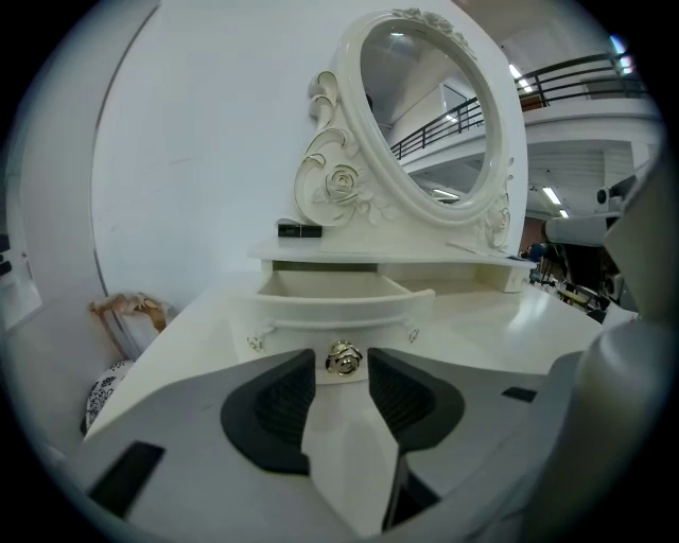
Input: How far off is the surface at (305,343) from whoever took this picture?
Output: 10.3 centimeters.
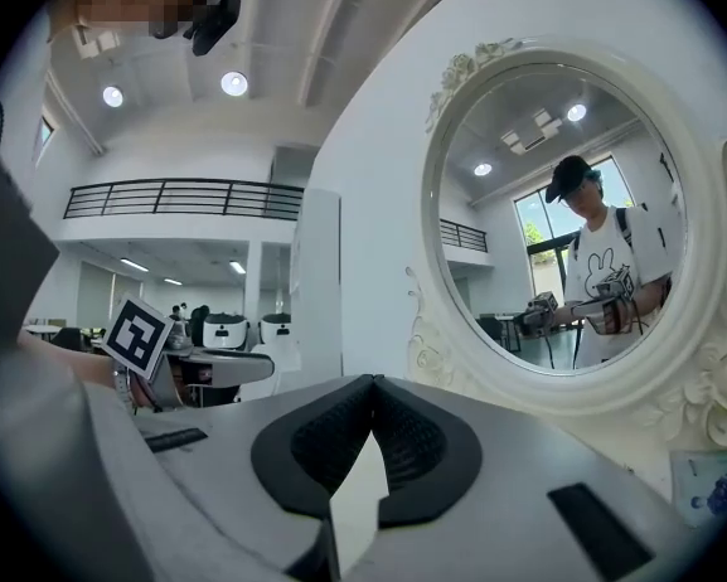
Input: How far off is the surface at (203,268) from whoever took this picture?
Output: 375.8 centimeters.
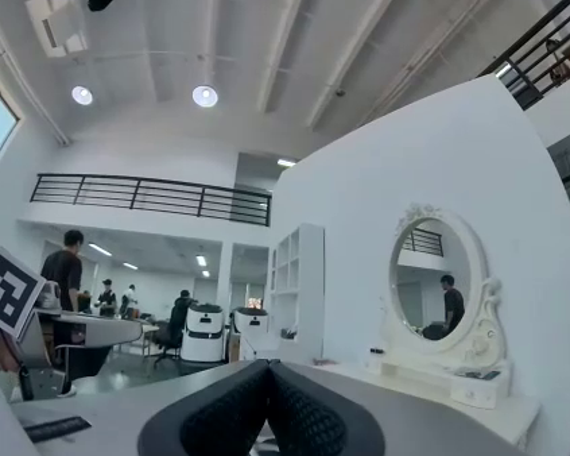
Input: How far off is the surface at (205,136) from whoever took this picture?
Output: 486.6 centimeters.
